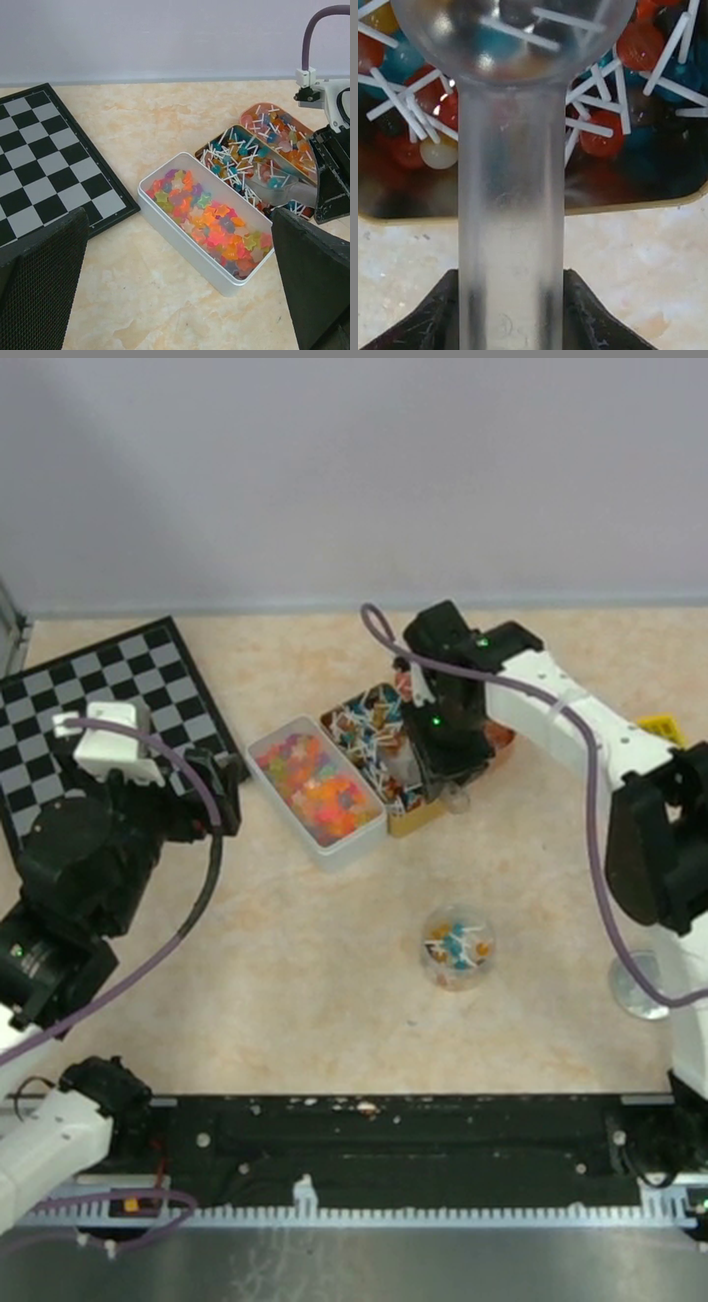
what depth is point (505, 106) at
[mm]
approx. 124 millimetres
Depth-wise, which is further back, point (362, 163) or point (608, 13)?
point (362, 163)
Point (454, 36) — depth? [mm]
approx. 118 millimetres
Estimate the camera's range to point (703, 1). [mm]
approx. 144 millimetres
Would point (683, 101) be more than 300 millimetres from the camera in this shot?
no
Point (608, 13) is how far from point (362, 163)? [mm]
approx. 99 millimetres
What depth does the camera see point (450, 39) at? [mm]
approx. 118 millimetres
